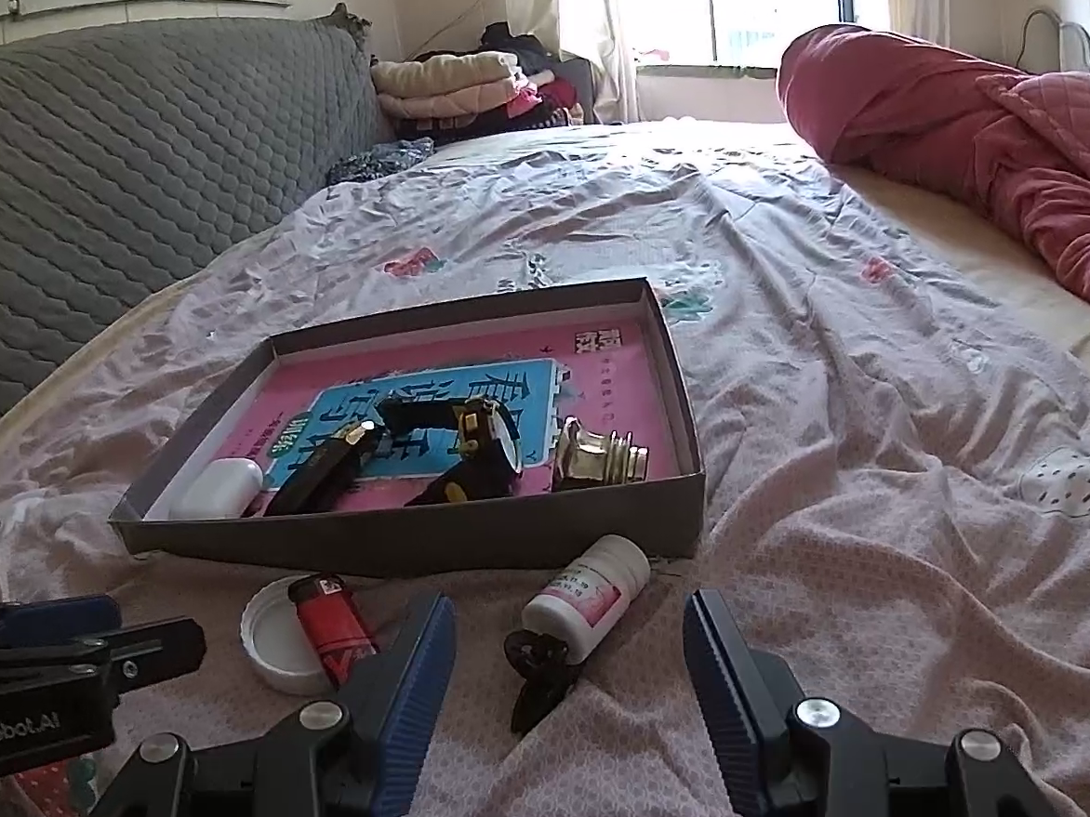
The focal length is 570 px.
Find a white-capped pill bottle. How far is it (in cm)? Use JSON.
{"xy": [581, 601], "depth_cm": 18.5}
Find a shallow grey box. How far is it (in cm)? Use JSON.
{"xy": [535, 530], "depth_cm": 21.7}
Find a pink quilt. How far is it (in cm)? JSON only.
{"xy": [995, 131], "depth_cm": 56.4}
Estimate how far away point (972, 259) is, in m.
0.506
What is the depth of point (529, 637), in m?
0.184
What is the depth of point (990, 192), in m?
0.603
